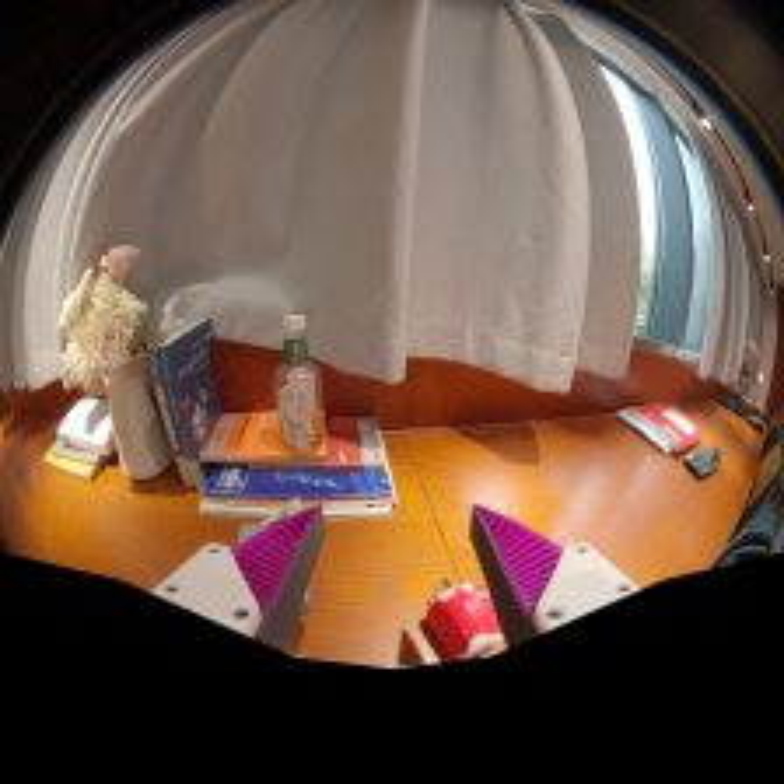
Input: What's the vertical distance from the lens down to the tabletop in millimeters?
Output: roughly 333 millimetres
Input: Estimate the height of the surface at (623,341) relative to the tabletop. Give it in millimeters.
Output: roughly 247 millimetres
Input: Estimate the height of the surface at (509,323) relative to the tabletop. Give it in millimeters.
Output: roughly 247 millimetres
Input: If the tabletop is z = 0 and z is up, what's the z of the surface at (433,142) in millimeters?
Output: roughly 568 millimetres
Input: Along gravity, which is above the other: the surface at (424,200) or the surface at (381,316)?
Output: the surface at (424,200)
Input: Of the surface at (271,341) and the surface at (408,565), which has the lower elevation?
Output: the surface at (408,565)
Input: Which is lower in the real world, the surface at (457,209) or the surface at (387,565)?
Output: the surface at (387,565)
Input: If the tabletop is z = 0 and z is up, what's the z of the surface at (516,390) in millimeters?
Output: roughly 82 millimetres
